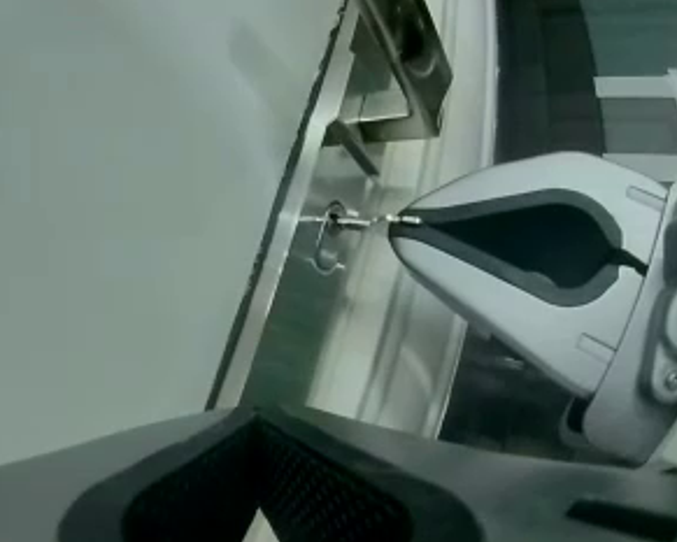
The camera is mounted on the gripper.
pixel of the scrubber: not in view
the point at (145, 229) range from camera: 10.9 cm
3D distance between the point at (431, 150) and the key seen at (354, 217): 9.8 cm
the point at (191, 47) range from camera: 11.1 cm
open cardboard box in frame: no
